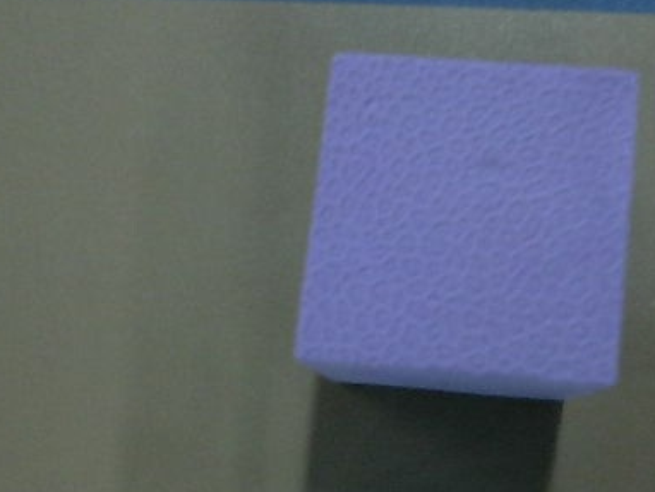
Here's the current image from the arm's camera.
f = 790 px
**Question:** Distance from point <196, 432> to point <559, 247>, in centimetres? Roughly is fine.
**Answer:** About 11 cm

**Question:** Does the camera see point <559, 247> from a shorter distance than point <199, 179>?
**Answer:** Yes

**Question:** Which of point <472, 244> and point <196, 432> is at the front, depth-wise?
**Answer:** Point <472, 244>

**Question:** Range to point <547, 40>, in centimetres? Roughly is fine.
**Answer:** About 22 cm

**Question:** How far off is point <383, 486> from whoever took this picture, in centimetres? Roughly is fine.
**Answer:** About 20 cm

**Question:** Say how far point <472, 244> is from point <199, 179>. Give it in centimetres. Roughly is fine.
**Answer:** About 10 cm

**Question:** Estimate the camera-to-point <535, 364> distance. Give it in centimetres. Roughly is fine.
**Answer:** About 14 cm

